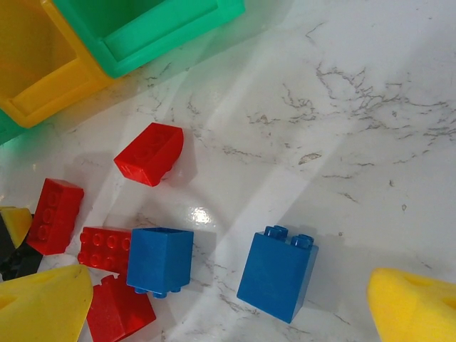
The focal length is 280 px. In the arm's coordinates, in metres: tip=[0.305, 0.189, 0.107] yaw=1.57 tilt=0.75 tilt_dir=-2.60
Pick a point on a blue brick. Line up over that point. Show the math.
Blue brick: pixel (278, 274)
Where the gripper would land: (281, 262)
Gap right in the picture ≈ -0.002 m
Gap up in the picture ≈ -0.006 m
Picture right, in the arm's axes = (cos(yaw), sin(yaw)) = (cos(1.57), sin(1.57)) = (0.001, 1.000)
Picture up, in the arm's axes = (-sin(yaw), cos(yaw)) = (-1.000, 0.001)
Move = gap right × picture right + gap up × picture up = -0.002 × (0.001, 1.000) + (-0.006) × (-1.000, 0.001) = (0.006, -0.002) m
Goal = tip + move = (0.305, 0.189) + (0.006, -0.002) = (0.311, 0.187) m
Distance to move = √(0.006² + (-0.002)²) = 0.006 m
Lined up before the move (within 0.02 m)? 0.006 < 0.02, so yes
